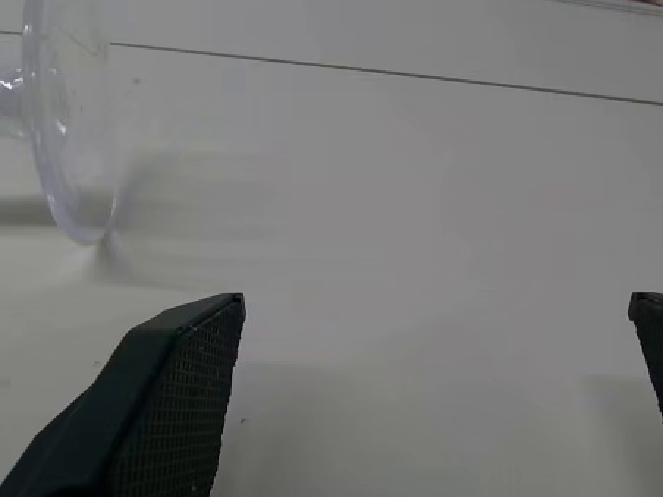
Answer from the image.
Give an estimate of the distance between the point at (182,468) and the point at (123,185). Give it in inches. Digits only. 5.0
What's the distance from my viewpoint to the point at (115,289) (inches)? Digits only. 5.9
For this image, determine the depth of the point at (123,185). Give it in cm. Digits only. 18.2
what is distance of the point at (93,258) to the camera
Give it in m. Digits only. 0.159
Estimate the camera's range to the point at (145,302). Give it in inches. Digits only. 5.8
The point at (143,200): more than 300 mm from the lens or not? Nope.
